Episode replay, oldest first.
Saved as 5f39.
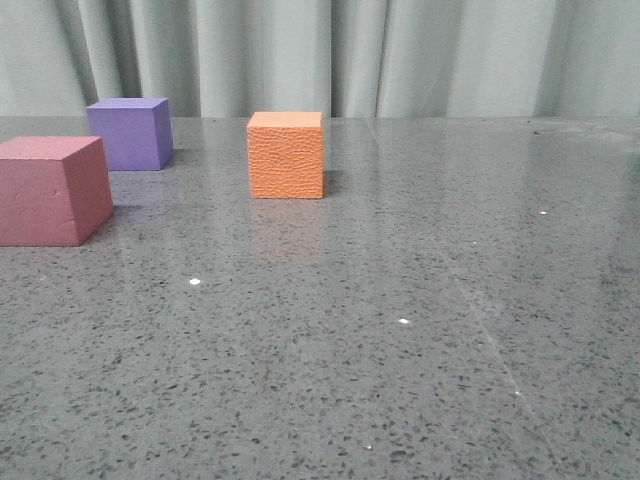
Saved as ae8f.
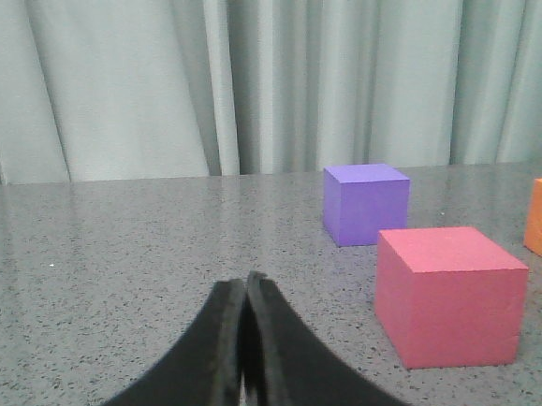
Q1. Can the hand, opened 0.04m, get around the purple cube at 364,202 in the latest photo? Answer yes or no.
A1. no

